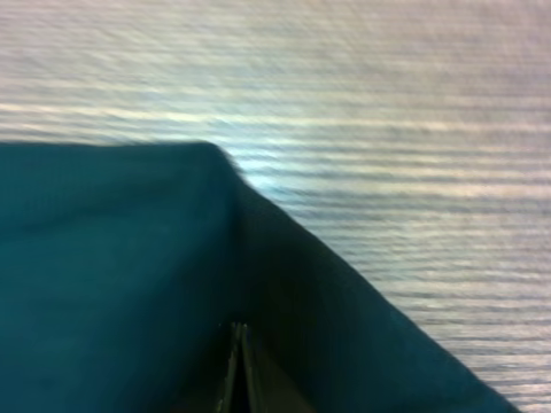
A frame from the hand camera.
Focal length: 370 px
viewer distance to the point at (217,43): 14.2 cm
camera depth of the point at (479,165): 14.5 cm
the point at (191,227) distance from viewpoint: 12.7 cm
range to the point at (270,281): 12.7 cm
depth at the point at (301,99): 14.1 cm
